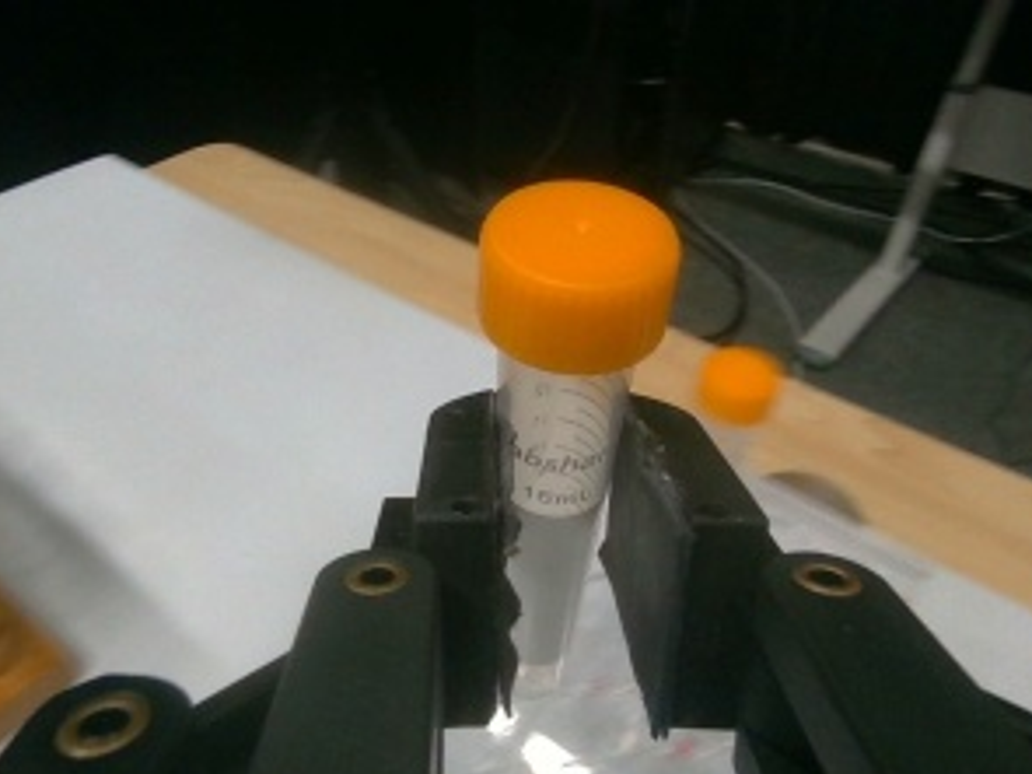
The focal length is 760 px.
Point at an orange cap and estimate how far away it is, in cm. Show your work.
Position in the image: (578, 243)
Endpoints: (481, 278), (676, 278)
Size in pixels = 676 - 481 = 195 px
Real size ≈ 1.6 cm
Distance = focal length · real size / size in pixels = 760 · 1.6 / 195 = 6.2 cm
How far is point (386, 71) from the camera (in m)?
1.516
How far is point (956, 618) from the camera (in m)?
0.283
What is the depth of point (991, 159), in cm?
136.3
